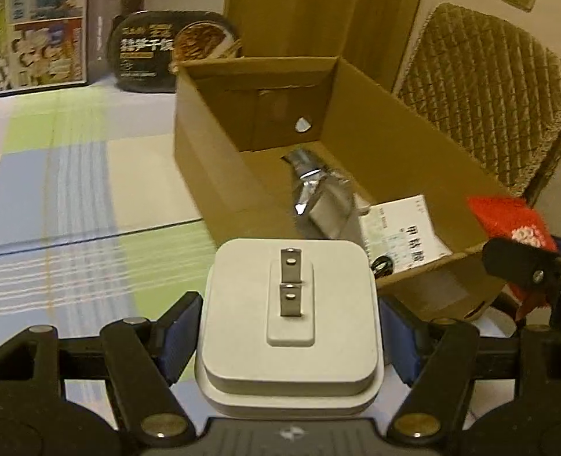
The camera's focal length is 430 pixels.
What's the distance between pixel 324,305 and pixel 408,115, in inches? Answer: 13.9 inches
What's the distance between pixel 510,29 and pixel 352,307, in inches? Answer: 32.3 inches
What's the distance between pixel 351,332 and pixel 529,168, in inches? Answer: 29.1 inches
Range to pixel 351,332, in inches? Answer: 4.9 inches
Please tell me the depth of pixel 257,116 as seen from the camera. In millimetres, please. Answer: 518 millimetres
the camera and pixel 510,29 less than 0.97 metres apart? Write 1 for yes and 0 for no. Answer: 1
